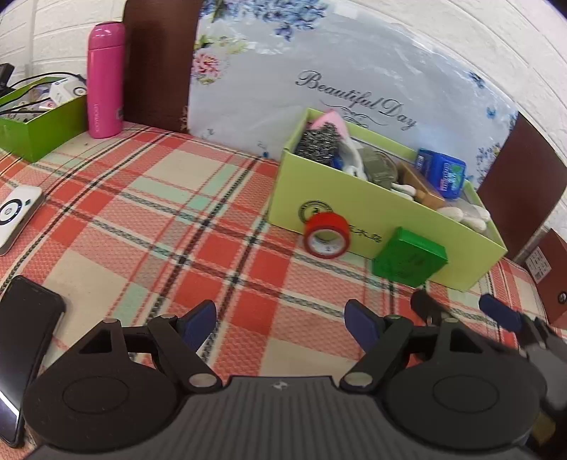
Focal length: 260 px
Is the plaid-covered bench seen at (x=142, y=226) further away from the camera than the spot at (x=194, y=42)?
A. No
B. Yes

A

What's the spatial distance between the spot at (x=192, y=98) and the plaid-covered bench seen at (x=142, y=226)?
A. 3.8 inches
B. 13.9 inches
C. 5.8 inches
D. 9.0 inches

D

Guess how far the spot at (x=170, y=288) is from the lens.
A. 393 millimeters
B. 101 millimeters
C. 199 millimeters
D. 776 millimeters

C

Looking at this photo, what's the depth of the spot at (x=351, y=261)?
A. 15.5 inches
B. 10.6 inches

B

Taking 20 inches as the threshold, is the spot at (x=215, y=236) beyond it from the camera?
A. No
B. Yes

A

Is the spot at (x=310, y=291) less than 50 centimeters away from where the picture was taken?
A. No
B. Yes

B

